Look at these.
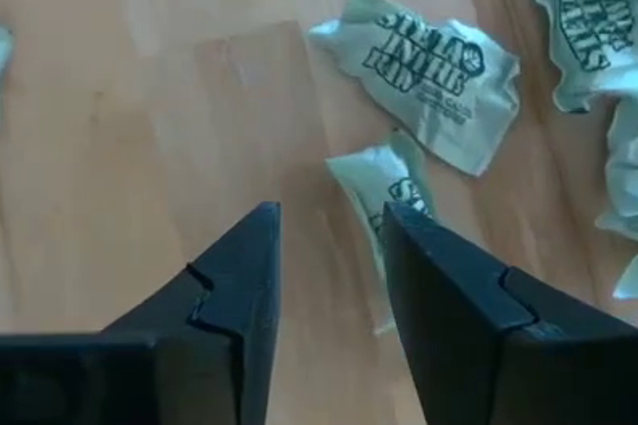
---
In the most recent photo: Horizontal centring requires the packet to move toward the left.
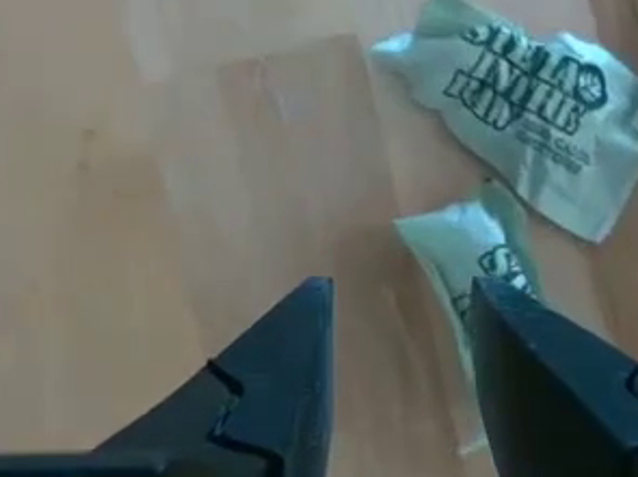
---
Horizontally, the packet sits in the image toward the right.
